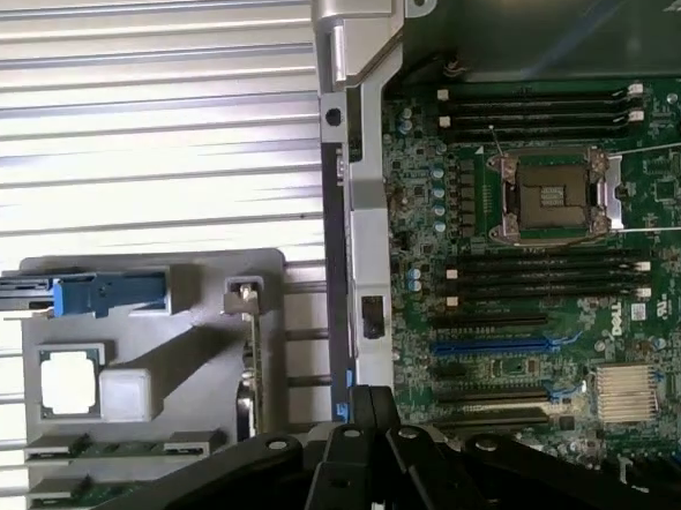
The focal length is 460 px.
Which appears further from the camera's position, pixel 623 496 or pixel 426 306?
pixel 426 306

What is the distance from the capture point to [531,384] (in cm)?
36.1

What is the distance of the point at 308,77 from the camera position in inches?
14.87

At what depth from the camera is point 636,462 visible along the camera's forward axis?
1.176 feet

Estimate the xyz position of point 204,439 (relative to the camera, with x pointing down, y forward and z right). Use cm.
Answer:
(14.7, 35.7, -10.8)

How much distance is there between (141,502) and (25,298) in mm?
191

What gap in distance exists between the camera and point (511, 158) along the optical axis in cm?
35.7

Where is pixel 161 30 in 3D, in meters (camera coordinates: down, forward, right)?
(-0.187, 0.377, -0.150)

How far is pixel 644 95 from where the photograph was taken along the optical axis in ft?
1.175

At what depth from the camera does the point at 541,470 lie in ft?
0.299

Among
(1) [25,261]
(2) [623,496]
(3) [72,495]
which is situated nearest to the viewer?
(2) [623,496]

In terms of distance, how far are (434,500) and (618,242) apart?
0.351 m

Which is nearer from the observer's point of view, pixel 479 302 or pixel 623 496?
pixel 623 496

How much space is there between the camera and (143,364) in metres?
0.244

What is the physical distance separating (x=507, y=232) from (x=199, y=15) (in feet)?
1.010

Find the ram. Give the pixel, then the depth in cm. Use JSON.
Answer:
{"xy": [117, 449], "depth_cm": 36.1}

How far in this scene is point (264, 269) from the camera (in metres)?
0.375

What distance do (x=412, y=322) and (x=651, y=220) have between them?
0.675 ft
